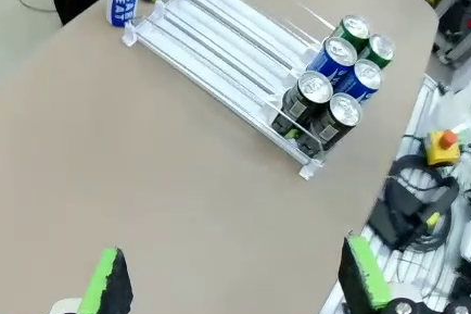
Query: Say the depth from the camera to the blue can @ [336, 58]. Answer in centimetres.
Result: The blue can @ [336, 58] sits about 53.3 centimetres away.
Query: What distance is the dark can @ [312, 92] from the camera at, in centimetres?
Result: 51.4 centimetres, roughly.
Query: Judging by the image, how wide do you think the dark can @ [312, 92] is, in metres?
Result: Maybe 0.047 metres.
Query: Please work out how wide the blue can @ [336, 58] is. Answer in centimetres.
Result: Approximately 4.9 centimetres.
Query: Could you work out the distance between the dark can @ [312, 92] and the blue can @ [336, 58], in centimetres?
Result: They're about 7.2 centimetres apart.
